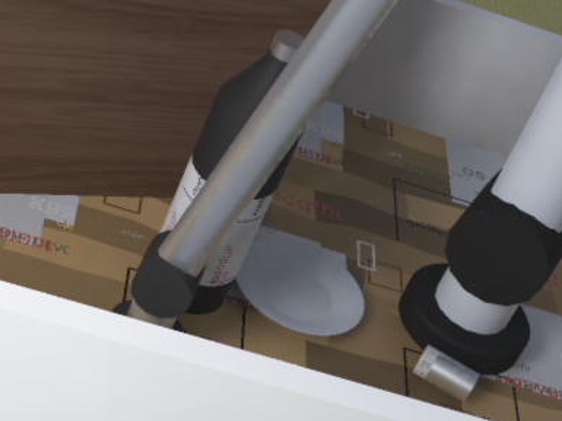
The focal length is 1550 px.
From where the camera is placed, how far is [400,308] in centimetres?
166.8

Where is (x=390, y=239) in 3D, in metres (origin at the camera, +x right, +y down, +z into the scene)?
(0.125, 0.033, 1.774)

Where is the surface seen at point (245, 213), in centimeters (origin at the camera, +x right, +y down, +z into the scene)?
(-3.3, 0.3, 148.0)

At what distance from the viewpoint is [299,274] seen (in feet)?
5.44

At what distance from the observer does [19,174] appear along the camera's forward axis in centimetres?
158.3

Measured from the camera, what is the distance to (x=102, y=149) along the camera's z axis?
1.60 m

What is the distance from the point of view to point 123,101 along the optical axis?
5.138 ft

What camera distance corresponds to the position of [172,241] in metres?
1.39

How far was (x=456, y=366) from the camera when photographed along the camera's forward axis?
1.59m

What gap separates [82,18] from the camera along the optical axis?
147.5 centimetres

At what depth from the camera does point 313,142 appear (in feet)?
6.14
